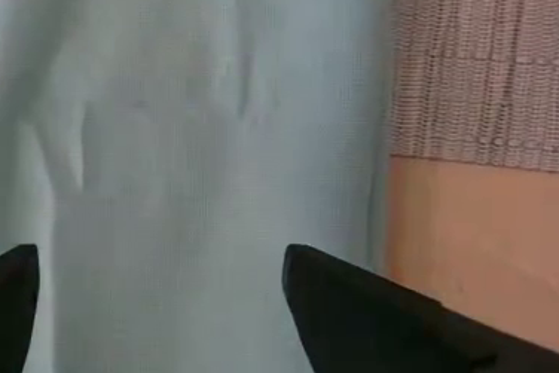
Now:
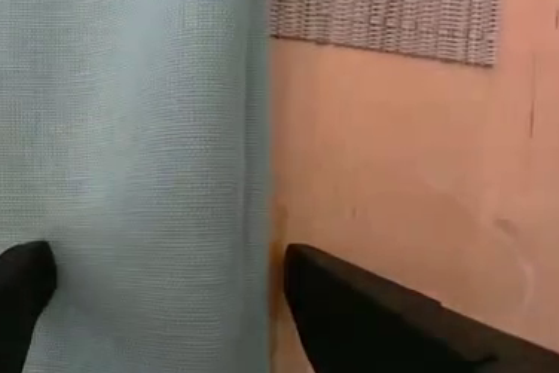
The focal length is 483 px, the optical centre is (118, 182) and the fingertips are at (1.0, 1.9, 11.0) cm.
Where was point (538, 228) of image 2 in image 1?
out of view
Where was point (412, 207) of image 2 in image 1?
[511, 289]
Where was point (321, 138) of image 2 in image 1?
[434, 236]
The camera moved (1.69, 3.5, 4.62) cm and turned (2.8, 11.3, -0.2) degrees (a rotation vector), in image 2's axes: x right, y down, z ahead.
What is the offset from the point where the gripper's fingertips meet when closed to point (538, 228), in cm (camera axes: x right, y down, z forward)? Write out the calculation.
In image 1: out of view, so can't triangulate
Depth ≈ 11.9 cm
Right of the camera ≈ 10.5 cm
Down from the camera ≈ 1.1 cm
Offset = (right, down, depth) - fingertips = (10.5, 1.1, 11.9) - (1.0, 1.9, 11.0) = (9.5, -0.8, 0.9) cm
If I closed now, would that point be between the fingertips? no
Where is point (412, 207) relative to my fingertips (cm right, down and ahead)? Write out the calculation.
In image 1: (511, 289)
Lens distortion: small
With the camera's turn undone = (511, 289) rotated by (-2.8, -11.3, 0.2) degrees = (376, 300)
Parallax in y = 300 - 207 = 93 px
Pixels from centre = 300 - 182 = 118 px
Depth = (focal length * move down - pixels from centre * move ahead) / parallax = (483 * 3.5 - 118 * 4.62) / 93 = (1690.5 - 545.16) / 93 = 1145.34 / 93 = 12.3 cm
Right of the camera = (x - centre x) * depth / focal length = (412 - 118) * 12.3 / 483 = 7.5 cm
Down from the camera = (y - centre y) * depth / focal length = (207 - 182) * 12.3 / 483 = 0.6 cm
Offset = (right, down, depth) - fingertips = (7.5, 0.6, 12.3) - (1.0, 1.9, 11.0) = (6.5, -1.3, 1.3) cm
If I closed now, would that point be between the fingertips? no
